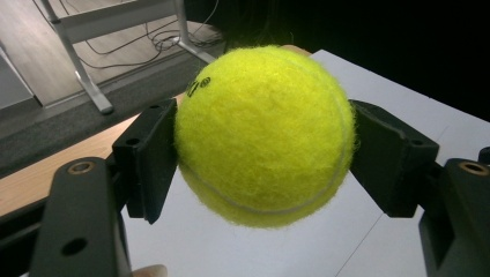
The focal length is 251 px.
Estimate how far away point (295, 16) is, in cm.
148.3
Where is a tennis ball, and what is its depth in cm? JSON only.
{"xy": [265, 135], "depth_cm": 8.3}
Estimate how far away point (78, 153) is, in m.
0.393
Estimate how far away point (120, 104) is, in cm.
149.3
